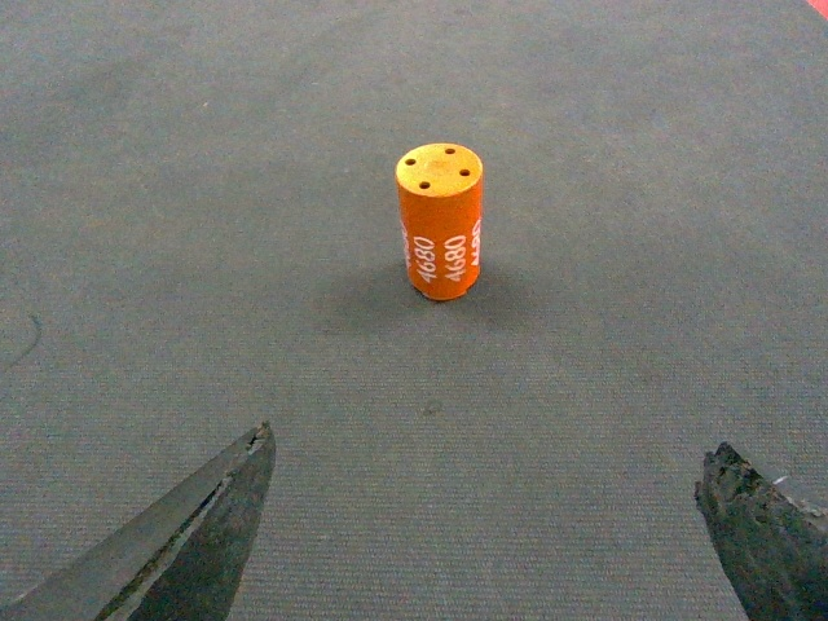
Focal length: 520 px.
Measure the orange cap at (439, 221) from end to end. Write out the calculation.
Real size ~ 8.5 cm
Edges: (439, 144), (439, 299)
Apparent size = 299 - 144 = 155 px
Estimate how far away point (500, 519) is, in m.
0.223
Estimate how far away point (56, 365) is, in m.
0.285
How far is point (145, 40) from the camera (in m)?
0.559
